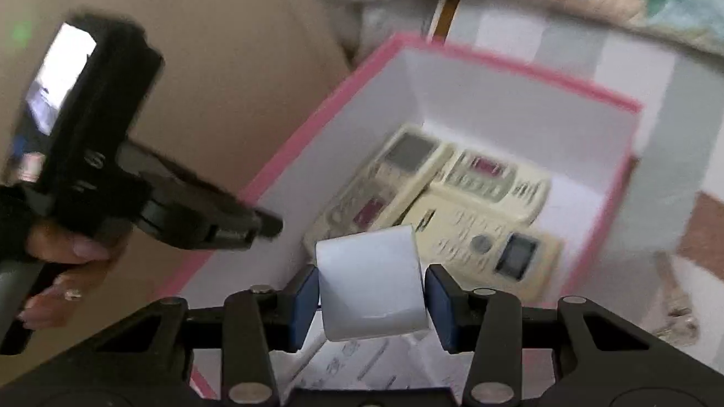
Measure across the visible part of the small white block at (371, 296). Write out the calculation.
Physical size ≈ 3.5 cm
Opposite edges: (362, 233), (378, 338)
Apparent size = sqrt((378 - 362)^2 + (338 - 233)^2) = 106 px
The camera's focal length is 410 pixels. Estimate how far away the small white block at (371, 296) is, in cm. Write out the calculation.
Depth = focal length * physical size / apparent size = 410 * 3.5 / 106 = 13.5 cm
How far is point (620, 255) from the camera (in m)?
0.26
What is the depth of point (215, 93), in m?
0.32
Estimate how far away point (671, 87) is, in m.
0.29
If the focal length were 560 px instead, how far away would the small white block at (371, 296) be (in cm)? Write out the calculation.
Depth = focal length * physical size / apparent size = 560 * 3.5 / 106 = 18.5 cm
